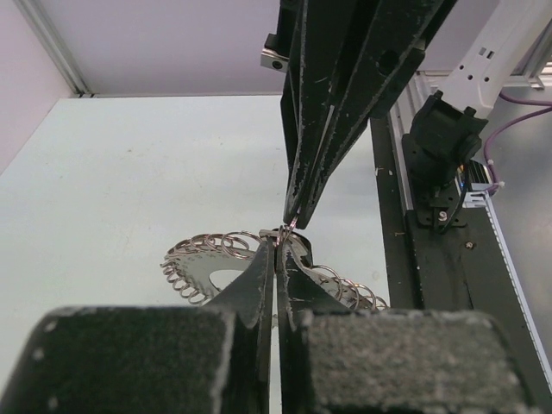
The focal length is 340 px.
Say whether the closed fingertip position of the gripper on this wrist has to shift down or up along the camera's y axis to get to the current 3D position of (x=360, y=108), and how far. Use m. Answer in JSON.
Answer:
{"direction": "up", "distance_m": 0.059}

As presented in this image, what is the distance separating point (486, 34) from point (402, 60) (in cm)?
36.3

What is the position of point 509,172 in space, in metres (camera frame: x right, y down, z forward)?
(0.380, -0.062, 0.550)

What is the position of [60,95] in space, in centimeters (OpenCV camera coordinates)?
(-51.3, -26.9, 78.5)

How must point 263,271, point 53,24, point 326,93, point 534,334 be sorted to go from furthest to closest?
point 53,24
point 534,334
point 326,93
point 263,271

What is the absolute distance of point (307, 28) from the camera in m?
0.127

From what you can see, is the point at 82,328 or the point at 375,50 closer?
the point at 82,328

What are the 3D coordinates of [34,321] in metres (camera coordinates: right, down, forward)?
(-0.338, 0.154, 0.461)

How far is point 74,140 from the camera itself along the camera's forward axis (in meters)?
0.687

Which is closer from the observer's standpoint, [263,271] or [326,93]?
[263,271]

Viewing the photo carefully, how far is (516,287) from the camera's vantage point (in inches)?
17.13

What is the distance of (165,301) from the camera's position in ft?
1.525

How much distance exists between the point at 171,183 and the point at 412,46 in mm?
532

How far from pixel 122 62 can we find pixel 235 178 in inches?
17.56

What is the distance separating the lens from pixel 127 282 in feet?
1.598

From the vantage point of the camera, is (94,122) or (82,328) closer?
(82,328)

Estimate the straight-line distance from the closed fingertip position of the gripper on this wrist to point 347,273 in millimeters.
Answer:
343

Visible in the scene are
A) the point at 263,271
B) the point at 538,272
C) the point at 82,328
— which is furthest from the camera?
the point at 538,272

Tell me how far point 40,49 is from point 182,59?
0.984ft

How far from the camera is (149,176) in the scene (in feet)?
2.004

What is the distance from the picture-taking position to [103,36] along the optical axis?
28.81 inches

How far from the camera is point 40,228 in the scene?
558 mm

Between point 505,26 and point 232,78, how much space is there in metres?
0.563

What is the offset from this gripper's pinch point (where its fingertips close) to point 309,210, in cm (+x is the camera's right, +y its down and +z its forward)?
(1.7, -1.8, 1.7)

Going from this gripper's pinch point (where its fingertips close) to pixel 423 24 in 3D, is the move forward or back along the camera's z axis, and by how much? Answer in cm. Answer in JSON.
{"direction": "back", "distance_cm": 3.6}

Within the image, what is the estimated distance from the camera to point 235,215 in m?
0.543

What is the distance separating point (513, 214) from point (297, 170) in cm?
48.9
